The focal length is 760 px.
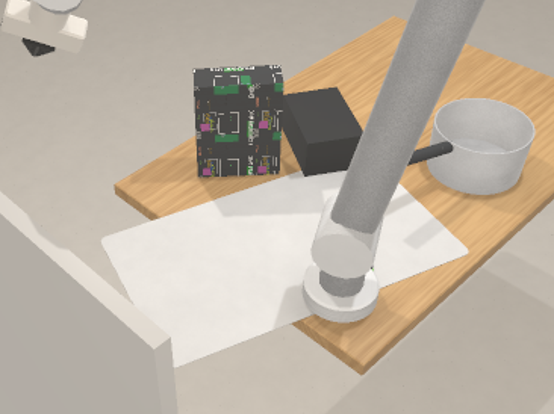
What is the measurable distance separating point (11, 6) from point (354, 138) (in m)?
0.69

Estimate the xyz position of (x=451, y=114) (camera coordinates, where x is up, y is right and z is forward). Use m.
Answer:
(0.176, 0.325, 1.509)

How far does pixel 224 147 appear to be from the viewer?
1411mm

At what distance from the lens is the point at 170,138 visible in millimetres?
2907

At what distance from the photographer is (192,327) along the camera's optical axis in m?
1.18

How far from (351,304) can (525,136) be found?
1.687ft

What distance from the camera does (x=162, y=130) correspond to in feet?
9.65

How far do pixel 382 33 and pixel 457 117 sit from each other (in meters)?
0.43

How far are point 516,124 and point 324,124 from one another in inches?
13.79

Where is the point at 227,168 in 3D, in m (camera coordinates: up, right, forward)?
(0.073, -0.094, 1.445)

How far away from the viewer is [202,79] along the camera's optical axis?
4.379 ft

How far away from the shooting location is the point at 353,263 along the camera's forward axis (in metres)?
1.12

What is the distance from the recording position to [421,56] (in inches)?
35.45

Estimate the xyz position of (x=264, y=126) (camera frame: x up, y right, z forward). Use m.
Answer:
(0.146, -0.025, 1.387)

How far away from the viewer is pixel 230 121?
1.37 m

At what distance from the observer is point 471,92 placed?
1.68 m
